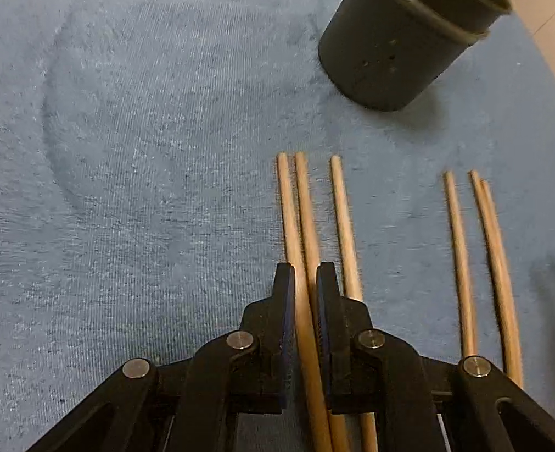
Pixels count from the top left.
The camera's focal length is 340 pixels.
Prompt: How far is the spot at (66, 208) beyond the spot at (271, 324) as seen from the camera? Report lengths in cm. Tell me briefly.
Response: About 4.2 cm further away.

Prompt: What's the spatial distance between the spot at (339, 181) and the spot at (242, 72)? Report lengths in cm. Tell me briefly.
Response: approx 8.2 cm

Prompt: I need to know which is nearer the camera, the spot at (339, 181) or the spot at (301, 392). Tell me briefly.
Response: The spot at (301, 392).

